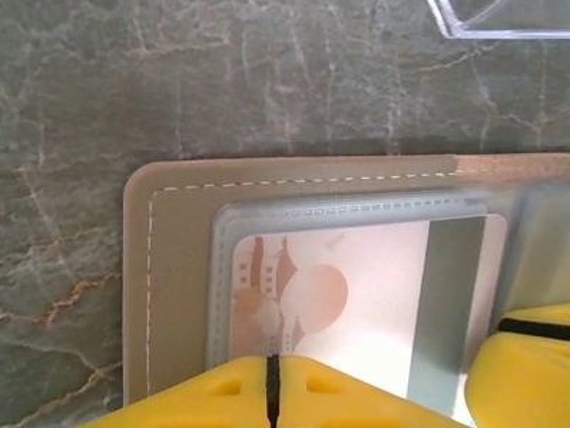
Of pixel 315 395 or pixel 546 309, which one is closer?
pixel 315 395

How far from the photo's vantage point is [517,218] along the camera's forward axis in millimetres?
110

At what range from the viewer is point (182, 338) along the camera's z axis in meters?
0.091

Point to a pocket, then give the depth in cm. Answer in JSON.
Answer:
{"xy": [226, 262], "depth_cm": 8.9}

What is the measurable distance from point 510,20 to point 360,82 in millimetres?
32

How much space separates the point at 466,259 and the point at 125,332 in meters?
0.063

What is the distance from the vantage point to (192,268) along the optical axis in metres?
0.088

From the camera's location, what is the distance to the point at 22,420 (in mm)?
89

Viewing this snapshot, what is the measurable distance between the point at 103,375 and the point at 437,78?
7.5cm

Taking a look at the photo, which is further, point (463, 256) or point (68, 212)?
point (463, 256)

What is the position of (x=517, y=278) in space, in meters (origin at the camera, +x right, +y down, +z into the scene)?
(0.046, 0.013, 0.115)

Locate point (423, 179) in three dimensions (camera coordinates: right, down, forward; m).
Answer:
(0.025, -0.006, 0.101)

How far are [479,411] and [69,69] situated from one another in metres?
0.092

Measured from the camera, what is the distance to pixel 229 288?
0.296 ft

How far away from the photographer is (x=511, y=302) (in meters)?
0.117

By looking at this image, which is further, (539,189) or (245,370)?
(539,189)

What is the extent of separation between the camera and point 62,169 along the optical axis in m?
0.077

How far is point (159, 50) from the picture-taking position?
76 millimetres
